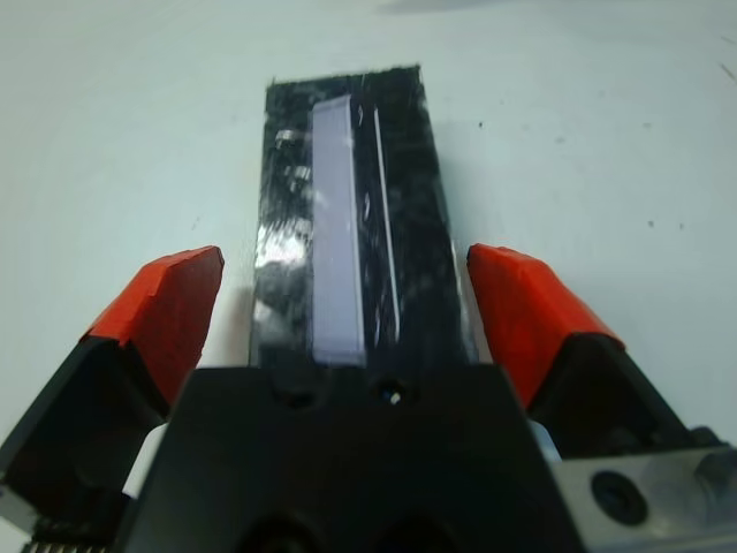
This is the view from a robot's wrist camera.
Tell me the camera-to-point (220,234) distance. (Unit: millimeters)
Around 140 mm

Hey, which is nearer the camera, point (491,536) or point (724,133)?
Point (491,536)

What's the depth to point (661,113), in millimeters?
Around 138 mm

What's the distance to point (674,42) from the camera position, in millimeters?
Around 158 mm

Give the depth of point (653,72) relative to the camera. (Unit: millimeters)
Around 150 mm

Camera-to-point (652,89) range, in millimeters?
Around 145 mm

